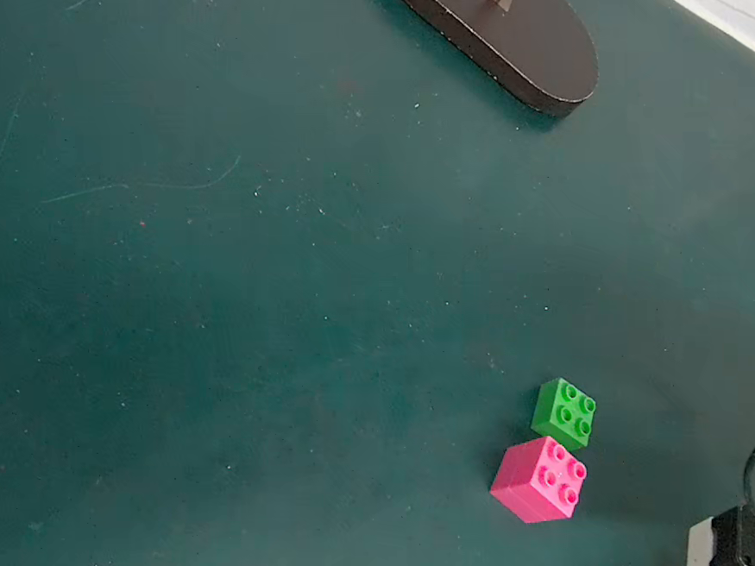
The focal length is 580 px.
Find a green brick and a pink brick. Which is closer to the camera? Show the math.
Green brick: pixel (564, 410), depth ≈ 35.8 cm
Pink brick: pixel (541, 474), depth ≈ 31.3 cm
Compare the depths: 31.3 < 35.8
Closer to the camera: pink brick
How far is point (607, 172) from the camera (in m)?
0.486
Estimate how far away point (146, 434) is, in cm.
26.3
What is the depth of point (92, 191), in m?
0.283
